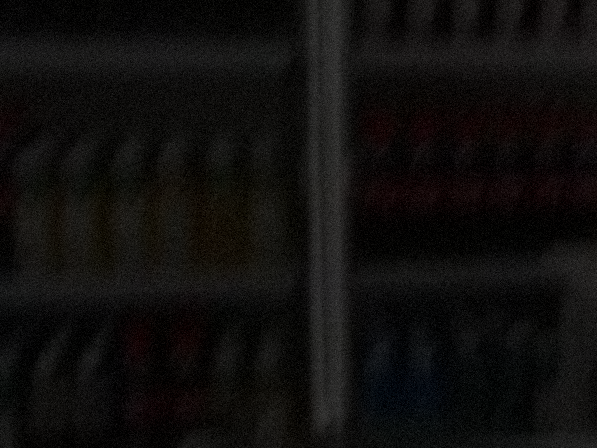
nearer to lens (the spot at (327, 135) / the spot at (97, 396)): spot at (327, 135)
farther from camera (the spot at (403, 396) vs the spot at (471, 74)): spot at (471, 74)
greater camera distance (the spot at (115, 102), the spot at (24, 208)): spot at (115, 102)
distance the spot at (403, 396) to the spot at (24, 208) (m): 0.7
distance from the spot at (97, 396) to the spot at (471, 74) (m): 0.9
